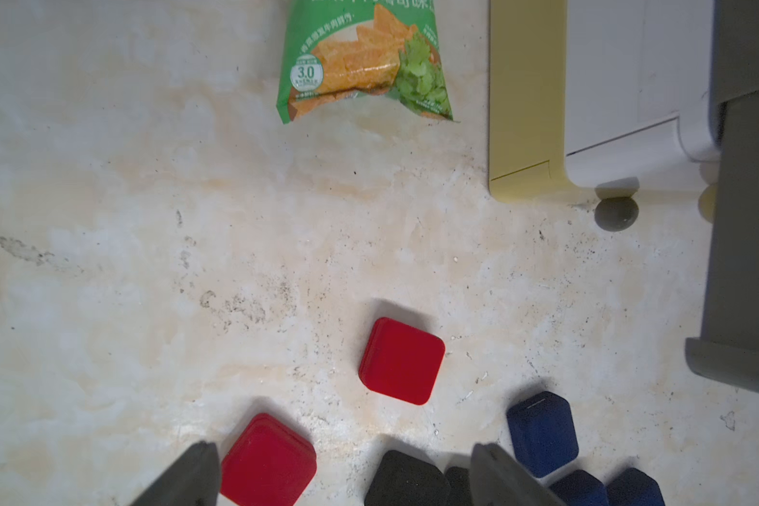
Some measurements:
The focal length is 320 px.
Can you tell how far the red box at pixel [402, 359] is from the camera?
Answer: The red box at pixel [402, 359] sits about 249 mm away.
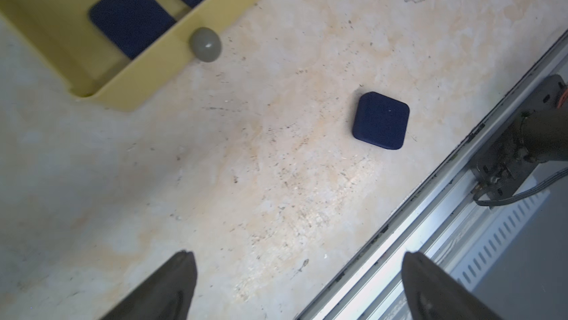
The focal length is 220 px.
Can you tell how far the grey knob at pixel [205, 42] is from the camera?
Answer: The grey knob at pixel [205, 42] sits about 199 mm away.
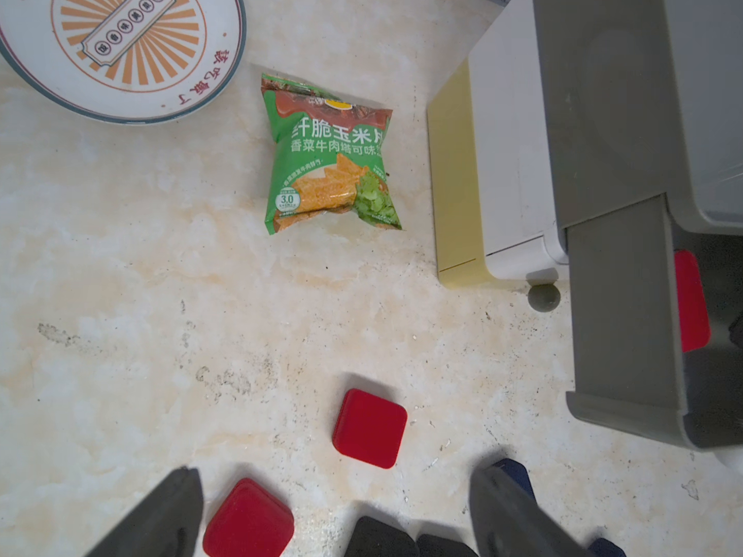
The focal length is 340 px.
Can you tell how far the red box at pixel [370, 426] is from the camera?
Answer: The red box at pixel [370, 426] sits about 305 mm away.
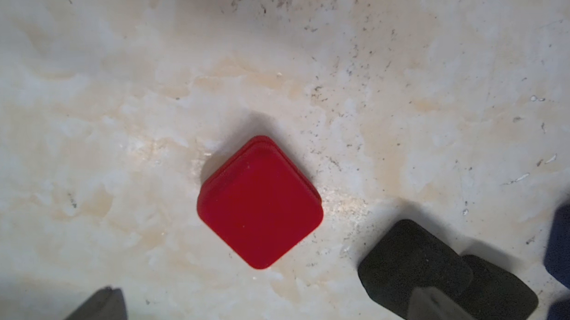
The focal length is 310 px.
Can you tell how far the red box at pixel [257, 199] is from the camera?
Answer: The red box at pixel [257, 199] sits about 165 mm away.
